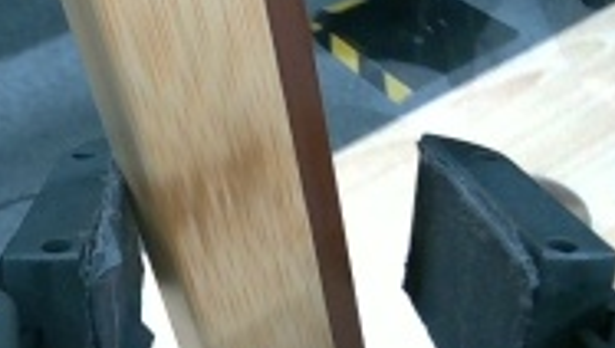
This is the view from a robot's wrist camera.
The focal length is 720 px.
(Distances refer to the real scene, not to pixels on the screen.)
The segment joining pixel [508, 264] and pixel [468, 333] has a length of 1.5 centimetres.
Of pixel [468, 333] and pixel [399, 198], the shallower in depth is pixel [468, 333].
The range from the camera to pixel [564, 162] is 36.3 centimetres.
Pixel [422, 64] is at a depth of 147.3 centimetres.
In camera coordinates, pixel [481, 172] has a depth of 10.0 centimetres.
